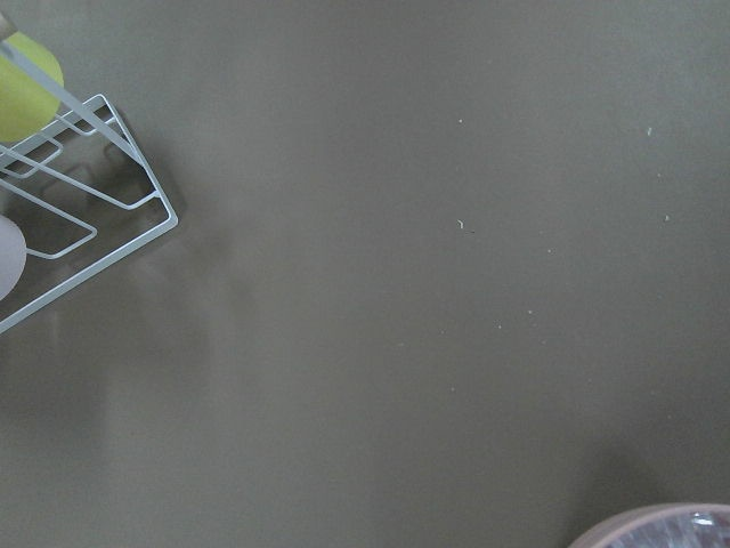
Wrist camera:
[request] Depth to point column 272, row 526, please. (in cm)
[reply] Somewhere near 37.9 cm.
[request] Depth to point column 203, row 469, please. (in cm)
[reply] Somewhere near 39.0 cm.
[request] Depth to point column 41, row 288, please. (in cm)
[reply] Somewhere near 42.5 cm.
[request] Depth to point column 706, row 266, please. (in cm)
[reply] Somewhere near 39.4 cm.
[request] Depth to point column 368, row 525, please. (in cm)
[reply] Somewhere near 37.5 cm.
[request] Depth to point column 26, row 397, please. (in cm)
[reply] Somewhere near 40.9 cm.
